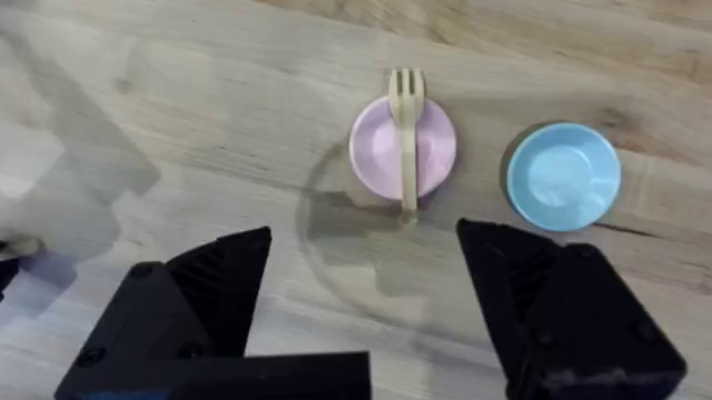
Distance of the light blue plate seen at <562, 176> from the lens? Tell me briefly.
Looks like 299 mm.
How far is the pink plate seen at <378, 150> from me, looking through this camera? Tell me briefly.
The pink plate seen at <378, 150> sits about 310 mm away.
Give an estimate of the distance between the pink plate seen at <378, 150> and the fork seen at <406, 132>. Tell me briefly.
Roughly 25 mm in a straight line.
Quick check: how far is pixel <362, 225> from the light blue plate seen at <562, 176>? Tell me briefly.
Somewhere around 154 mm.
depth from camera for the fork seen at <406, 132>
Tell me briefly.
Roughly 304 mm from the viewpoint.
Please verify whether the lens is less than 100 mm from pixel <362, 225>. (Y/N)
N
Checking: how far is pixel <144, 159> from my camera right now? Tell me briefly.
Estimated at 334 mm.
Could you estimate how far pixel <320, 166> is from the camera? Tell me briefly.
It's roughly 321 mm from the lens.
